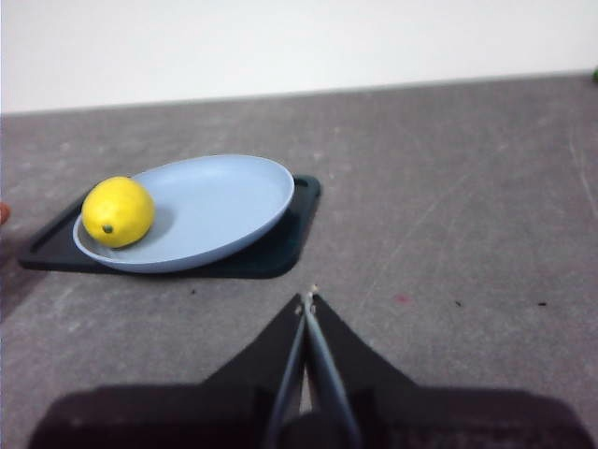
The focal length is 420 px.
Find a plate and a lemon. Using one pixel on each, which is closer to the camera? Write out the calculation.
Plate: pixel (220, 200), depth ≈ 42.6 cm
Lemon: pixel (118, 211), depth ≈ 34.8 cm
Comparison: 34.8 < 42.6
Closer to the camera: lemon
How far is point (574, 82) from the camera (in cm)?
62.7
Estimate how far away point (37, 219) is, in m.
0.467
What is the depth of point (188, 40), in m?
0.743
